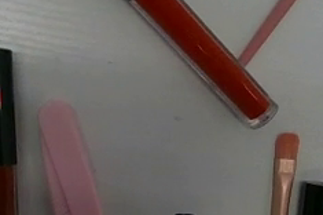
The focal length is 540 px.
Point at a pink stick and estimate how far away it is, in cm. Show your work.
Pixel: (77, 206)
Opposite edges: (54, 212), (99, 203)
Apparent size = sqrt((99 - 54)^2 + (212 - 203)^2) = 46 px
Physical size: about 1.6 cm
Distance from the camera = focal length * physical size / apparent size = 540 * 1.6 / 46 = 18.8 cm
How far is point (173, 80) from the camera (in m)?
0.194
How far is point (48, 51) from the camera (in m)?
0.184
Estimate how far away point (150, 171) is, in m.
0.197
